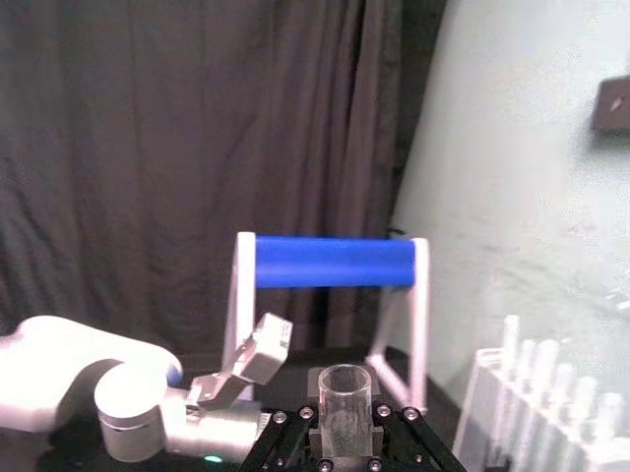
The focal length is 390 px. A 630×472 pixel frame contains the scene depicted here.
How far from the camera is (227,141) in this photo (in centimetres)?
111.9

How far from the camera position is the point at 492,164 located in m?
0.962

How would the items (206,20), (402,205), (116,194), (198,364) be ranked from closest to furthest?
(198,364)
(206,20)
(116,194)
(402,205)

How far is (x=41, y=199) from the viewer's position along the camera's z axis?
1116 mm

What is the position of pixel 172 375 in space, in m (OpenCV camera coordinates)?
(-0.149, 0.136, 0.393)

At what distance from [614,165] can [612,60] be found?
190 millimetres

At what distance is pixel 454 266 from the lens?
1097 millimetres

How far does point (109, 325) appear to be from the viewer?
1.205 m

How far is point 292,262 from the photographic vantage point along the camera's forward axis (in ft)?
1.778

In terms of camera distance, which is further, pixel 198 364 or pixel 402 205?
pixel 402 205

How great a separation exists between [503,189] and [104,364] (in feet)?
2.919

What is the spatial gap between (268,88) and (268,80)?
0.021 metres

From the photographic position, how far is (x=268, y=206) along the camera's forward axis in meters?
1.148

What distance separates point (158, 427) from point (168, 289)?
0.893 m

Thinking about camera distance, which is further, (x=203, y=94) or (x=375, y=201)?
(x=203, y=94)

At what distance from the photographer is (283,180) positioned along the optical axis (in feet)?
3.688

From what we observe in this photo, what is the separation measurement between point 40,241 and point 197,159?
20.86 inches

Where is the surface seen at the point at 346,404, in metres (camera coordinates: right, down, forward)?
(0.010, 0.059, 0.139)

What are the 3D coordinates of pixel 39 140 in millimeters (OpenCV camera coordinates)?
(-789, -289, 1085)

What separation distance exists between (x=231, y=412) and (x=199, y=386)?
0.043 meters

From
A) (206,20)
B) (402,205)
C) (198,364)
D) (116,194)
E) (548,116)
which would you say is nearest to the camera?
(198,364)

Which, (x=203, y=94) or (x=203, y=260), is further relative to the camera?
(x=203, y=260)

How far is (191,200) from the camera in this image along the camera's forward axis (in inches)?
45.07
